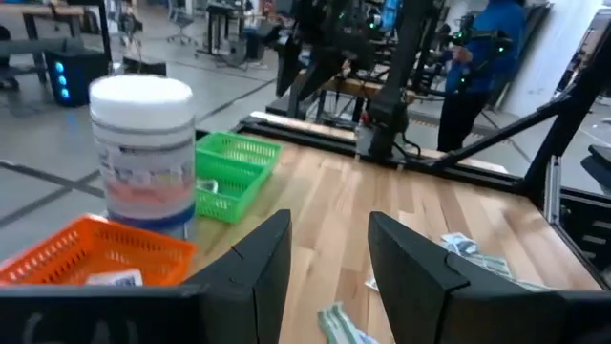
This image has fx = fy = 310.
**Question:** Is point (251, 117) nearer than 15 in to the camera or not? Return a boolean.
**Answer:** false

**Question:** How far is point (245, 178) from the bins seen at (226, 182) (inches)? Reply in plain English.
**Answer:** The estimated distance from the bins seen at (226, 182) to point (245, 178) is 1.6 in.

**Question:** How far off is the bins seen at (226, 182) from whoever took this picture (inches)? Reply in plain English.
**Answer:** From the viewpoint of this photo, the bins seen at (226, 182) is 23.4 in away.

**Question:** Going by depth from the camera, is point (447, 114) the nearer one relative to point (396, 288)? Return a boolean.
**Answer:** false

